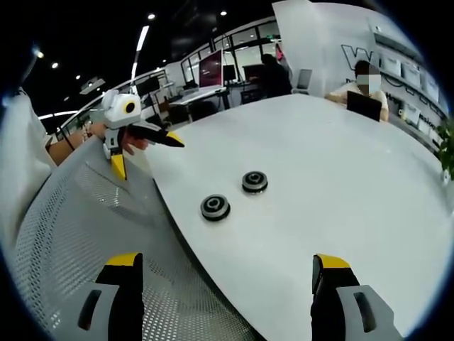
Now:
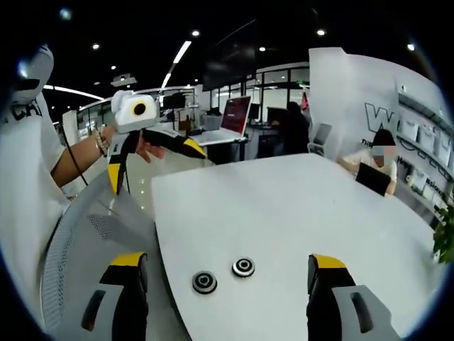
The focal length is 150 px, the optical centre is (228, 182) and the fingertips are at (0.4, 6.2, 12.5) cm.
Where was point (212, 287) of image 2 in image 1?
[224, 210]
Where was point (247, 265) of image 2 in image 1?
[258, 177]
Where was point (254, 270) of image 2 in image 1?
[267, 183]
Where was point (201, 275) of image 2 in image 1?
[209, 199]
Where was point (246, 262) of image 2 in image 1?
[256, 175]
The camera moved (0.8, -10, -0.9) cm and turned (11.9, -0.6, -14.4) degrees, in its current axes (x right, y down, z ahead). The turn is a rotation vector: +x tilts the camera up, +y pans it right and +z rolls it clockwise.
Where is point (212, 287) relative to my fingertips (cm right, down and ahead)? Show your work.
In image 1: (224, 210)
Lens distortion: too large to triangulate
Depth by eye ≈ 20.8 cm
Right of the camera ≈ -2.6 cm
Down from the camera ≈ 17.8 cm
Offset = (right, down, depth) − fingertips = (-2.6, 17.8, 20.8) − (0.4, 6.2, 12.5) = (-3.0, 11.6, 8.3) cm
Between the fingers? no
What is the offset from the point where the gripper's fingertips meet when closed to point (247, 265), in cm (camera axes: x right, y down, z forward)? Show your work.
In image 1: (258, 177)
Lens distortion: too large to triangulate
Depth by eye ≈ 24.7 cm
Right of the camera ≈ 3.7 cm
Down from the camera ≈ 15.4 cm
Offset = (right, down, depth) − fingertips = (3.7, 15.4, 24.7) − (0.4, 6.2, 12.5) = (3.3, 9.2, 12.2) cm
Between the fingers? no
